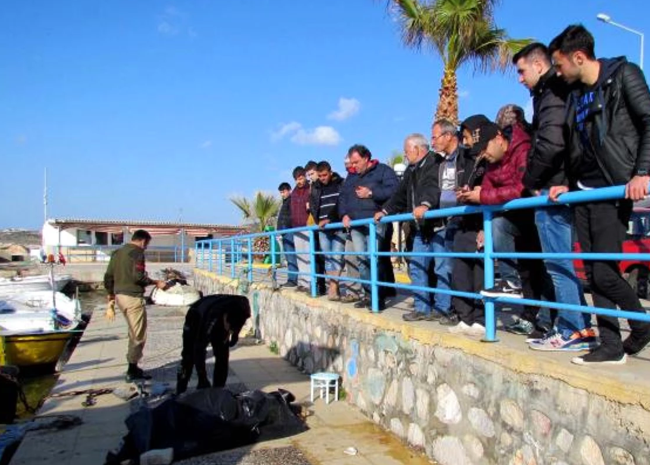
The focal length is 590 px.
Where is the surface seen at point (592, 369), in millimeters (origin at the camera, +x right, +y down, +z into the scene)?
(1355, 694, 3007)

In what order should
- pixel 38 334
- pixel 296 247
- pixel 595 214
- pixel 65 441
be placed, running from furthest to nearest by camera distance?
pixel 38 334, pixel 296 247, pixel 65 441, pixel 595 214

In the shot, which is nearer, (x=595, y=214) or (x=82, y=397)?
(x=595, y=214)

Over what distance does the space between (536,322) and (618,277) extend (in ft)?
4.19

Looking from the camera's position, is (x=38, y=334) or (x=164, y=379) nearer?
(x=164, y=379)

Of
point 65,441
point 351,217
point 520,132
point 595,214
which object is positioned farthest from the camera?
point 351,217

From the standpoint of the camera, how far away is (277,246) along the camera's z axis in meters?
16.7

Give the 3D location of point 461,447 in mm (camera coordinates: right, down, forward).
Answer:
(922, 1452, 4005)

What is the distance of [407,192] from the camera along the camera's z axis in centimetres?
590

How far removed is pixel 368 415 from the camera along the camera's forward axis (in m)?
5.55

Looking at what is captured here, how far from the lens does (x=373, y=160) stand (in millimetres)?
6874

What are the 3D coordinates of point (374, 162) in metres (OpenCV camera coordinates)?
(0.57, -0.80, 6.84)

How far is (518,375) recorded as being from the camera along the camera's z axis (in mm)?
3475

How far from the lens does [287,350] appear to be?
8.44 m

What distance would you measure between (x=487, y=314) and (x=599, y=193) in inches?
47.5

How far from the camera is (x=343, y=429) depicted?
5.29 m

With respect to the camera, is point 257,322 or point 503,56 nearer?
point 257,322

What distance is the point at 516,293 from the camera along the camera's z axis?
4198 mm

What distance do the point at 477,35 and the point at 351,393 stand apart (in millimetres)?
10275

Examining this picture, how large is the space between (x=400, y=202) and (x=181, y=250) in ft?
89.8

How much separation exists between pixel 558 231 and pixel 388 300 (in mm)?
3718

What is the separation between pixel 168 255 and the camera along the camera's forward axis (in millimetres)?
39956

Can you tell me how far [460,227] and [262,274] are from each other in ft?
28.0
